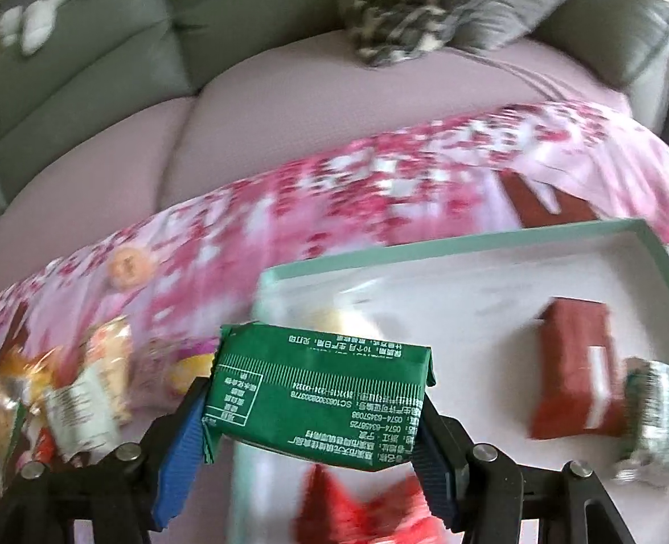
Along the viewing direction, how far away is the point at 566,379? about 14.4 centimeters
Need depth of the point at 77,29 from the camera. about 61.2 centimeters
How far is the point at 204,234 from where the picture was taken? about 32.2 centimeters
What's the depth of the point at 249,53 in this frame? about 73.7 centimeters
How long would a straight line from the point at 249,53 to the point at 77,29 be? about 54.6 centimeters
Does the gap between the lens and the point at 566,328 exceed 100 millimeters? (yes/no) yes
